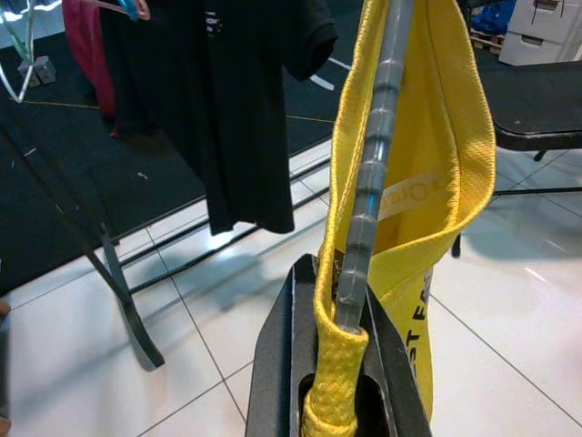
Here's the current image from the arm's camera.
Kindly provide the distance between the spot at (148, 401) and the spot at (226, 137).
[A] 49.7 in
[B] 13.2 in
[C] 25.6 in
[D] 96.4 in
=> C
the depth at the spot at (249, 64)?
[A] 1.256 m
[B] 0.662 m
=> B
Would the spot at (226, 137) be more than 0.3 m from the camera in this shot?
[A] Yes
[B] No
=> A
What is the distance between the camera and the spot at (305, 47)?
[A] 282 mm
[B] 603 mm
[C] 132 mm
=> B
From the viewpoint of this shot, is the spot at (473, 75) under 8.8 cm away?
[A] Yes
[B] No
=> B
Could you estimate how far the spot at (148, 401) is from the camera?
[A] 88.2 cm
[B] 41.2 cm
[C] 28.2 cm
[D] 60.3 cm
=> A
